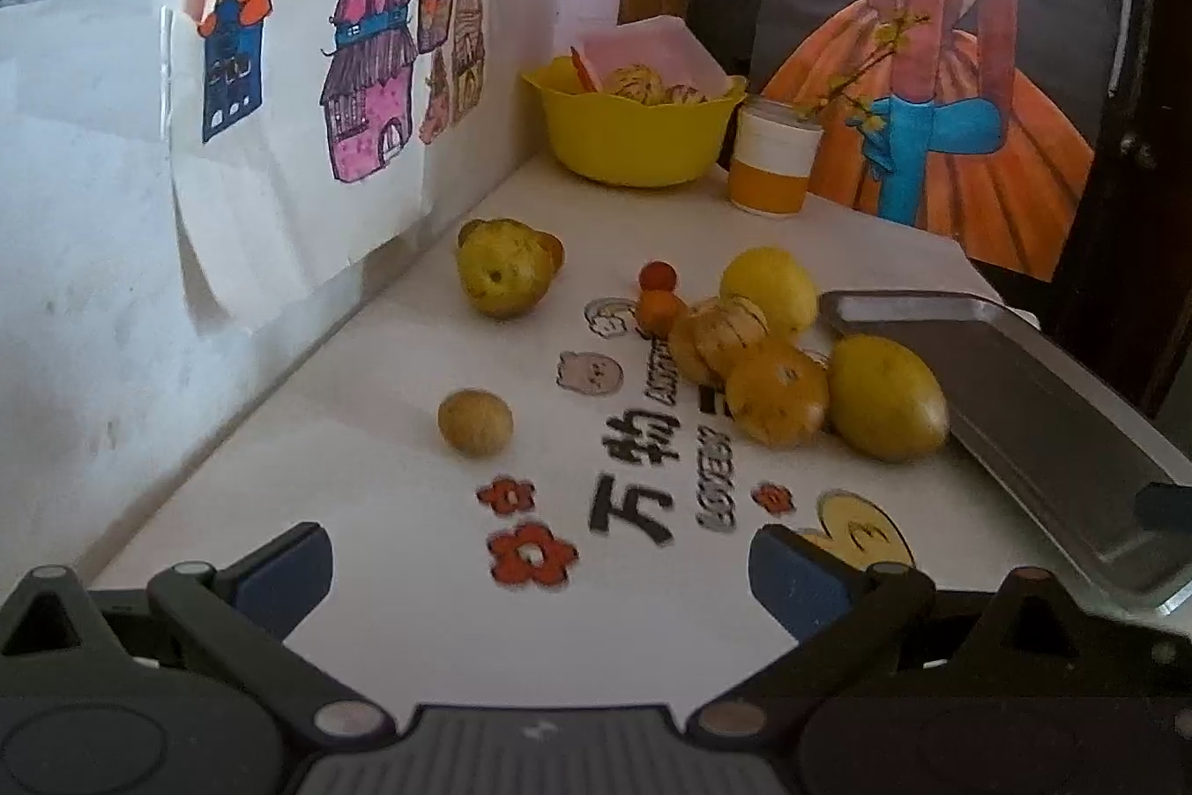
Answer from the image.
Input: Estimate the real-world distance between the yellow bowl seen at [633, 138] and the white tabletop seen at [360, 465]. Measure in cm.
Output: 40.7 cm
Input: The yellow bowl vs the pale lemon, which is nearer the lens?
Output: the pale lemon
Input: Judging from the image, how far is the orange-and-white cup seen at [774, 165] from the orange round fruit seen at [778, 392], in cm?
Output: 37.0 cm
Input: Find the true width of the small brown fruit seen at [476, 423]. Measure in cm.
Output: 3.0 cm
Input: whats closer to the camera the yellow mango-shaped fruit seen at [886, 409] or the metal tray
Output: the yellow mango-shaped fruit
